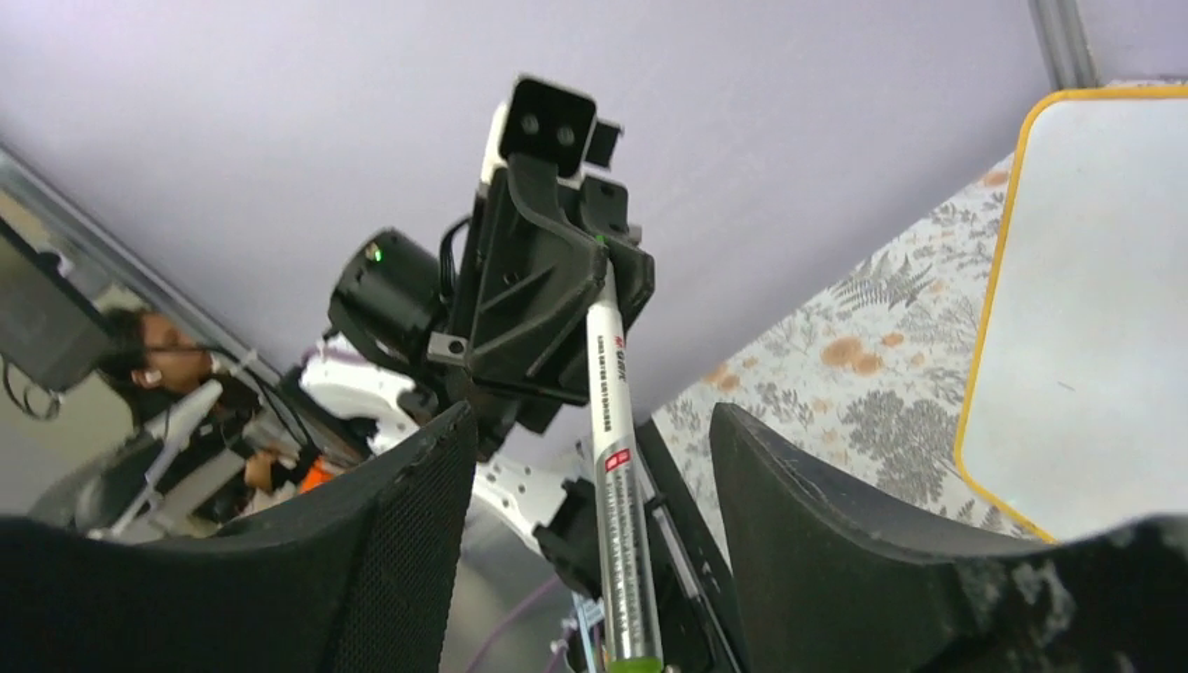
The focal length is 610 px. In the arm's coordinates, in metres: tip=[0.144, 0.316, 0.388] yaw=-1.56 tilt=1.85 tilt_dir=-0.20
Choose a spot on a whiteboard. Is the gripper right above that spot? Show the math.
Whiteboard: pixel (1075, 419)
Spot straight below the gripper: (596, 417)
Error right in the image ≈ 0.159 m
Error up in the image ≈ 0.174 m
Image right, in the arm's axes = (cos(yaw), sin(yaw)) = (cos(-1.56), sin(-1.56)) = (0.011, -1.000)
Image up, in the arm's axes = (-sin(yaw), cos(yaw)) = (1.000, 0.011)
Move = error right · image right + error up · image up = 0.159 · (0.011, -1.000) + 0.174 · (1.000, 0.011) = (0.176, -0.157) m
Target = tip + move = (0.144, 0.316) + (0.176, -0.157) = (0.320, 0.159) m
Length of the move = √(0.176² + (-0.157)²) = 0.236 m
Lined up (within 0.02 m)? 0.236 ≥ 0.02, so no
